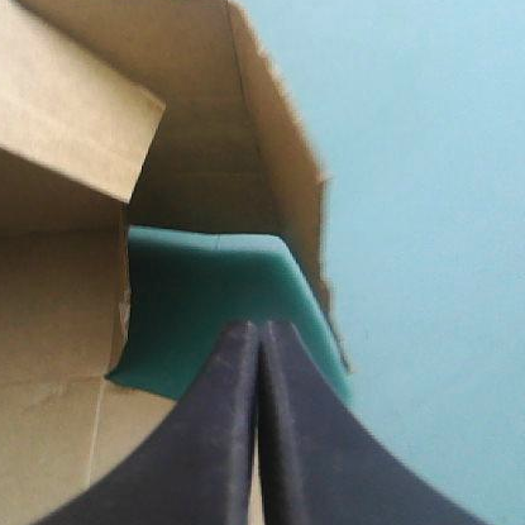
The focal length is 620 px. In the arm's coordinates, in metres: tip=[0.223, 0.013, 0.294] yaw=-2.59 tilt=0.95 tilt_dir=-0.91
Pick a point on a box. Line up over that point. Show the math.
Box: at (0, 237)
Spot straight below the gripper: (314, 518)
Gap right in the image ≈ -0.184 m
Gap up in the image ≈ 0.151 m
Image right, in the arm's axes = (cos(yaw), sin(yaw)) = (cos(-2.59), sin(-2.59)) = (-0.852, -0.524)
Image up, in the arm's axes = (-sin(yaw), cos(yaw)) = (0.524, -0.852)
Move = gap right × image right + gap up × image up = -0.184 × (-0.852, -0.524) + 0.151 × (0.524, -0.852) = (0.236, -0.032) m
Goal = tip + move = (0.223, 0.013) + (0.236, -0.032) = (0.459, -0.019) m
Length of the move = √(0.236² + (-0.032)²) = 0.238 m
Already lined up (within 0.02 m)? 0.238 ≥ 0.02, so no
